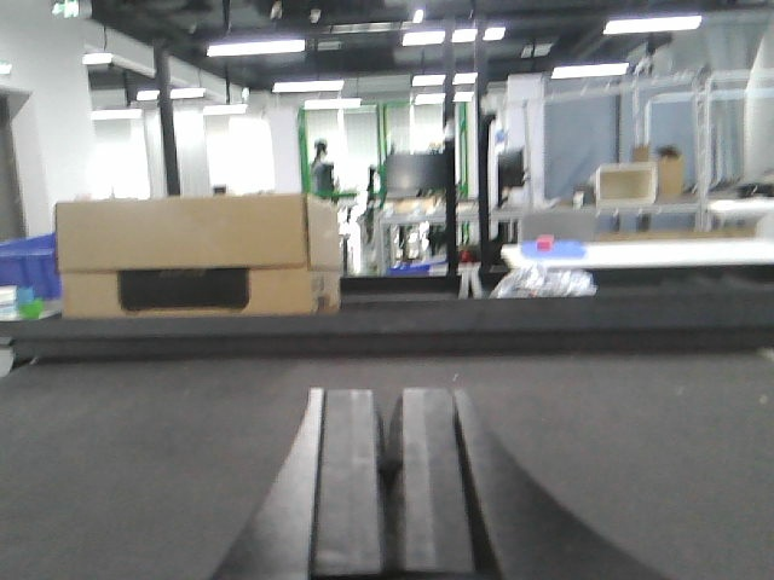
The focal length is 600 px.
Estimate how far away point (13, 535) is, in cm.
55.1
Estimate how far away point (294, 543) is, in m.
0.08
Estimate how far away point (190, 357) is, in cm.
107.7
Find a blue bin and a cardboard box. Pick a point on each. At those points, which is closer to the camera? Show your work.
Blue bin: pixel (28, 260), depth ≈ 169.7 cm
Cardboard box: pixel (250, 254), depth ≈ 106.8 cm
Depths: 106.8 < 169.7
Closer: cardboard box
